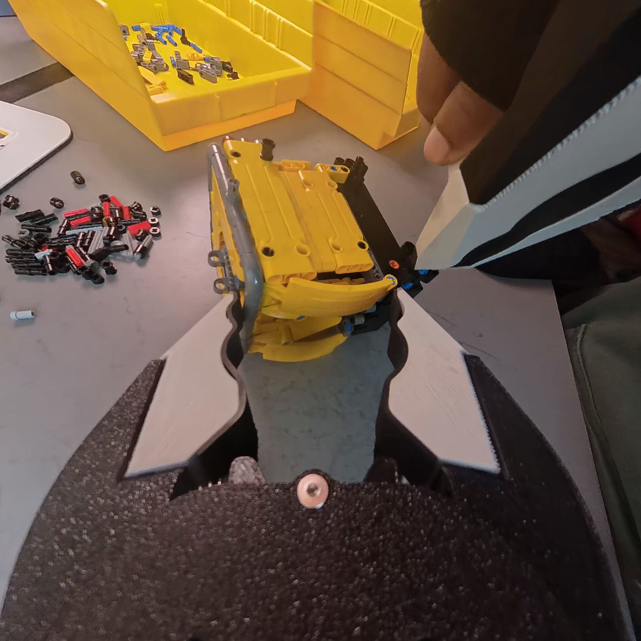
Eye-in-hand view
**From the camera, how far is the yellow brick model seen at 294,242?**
12.3 cm

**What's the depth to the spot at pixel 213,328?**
10.4 cm

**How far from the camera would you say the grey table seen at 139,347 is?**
17.6 cm

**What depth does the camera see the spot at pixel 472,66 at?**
6.7 cm

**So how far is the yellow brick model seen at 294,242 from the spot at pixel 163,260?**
14.4 cm

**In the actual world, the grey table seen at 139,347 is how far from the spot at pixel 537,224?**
21.8 cm

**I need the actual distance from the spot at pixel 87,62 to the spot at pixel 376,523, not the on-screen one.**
42.2 cm

